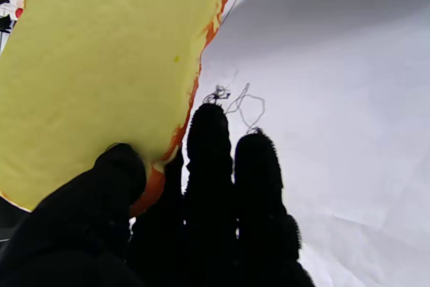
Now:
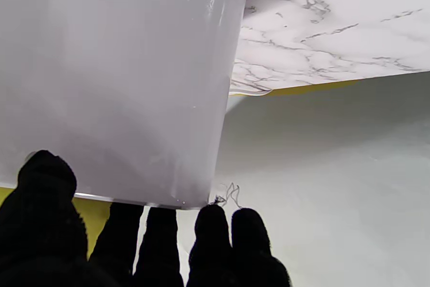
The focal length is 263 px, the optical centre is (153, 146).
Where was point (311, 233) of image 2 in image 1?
[313, 114]
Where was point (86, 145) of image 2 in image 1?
out of view
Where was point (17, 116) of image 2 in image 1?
out of view
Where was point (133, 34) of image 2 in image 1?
out of view
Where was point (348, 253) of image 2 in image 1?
[346, 130]
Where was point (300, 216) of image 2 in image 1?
[306, 99]
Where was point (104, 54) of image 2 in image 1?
out of view
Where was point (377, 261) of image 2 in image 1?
[373, 135]
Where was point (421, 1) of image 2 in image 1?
out of view
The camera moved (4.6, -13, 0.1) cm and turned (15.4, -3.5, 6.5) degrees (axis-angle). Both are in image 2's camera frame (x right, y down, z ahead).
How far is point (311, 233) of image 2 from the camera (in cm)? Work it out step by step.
Same point in image 1: (313, 114)
Lens distortion: small
Without the rotation = (313, 114) rotated by (-15.4, 3.5, -6.5) degrees = (334, 166)
Disparity in y = 166 - 233 = -67 px
Pixels from centre = 166 - 146 = 20 px
Depth = (focal length * move down - pixels from centre * move ahead) / disparity = (263 * (-13) - 20 * 0.1) / (-67) = (-3419 - 2) / (-67) = -3421 / (-67) = 51.1 cm
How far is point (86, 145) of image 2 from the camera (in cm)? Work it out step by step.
Same point in image 1: out of view, so can't triangulate
Estimated depth ~ 13.2 cm
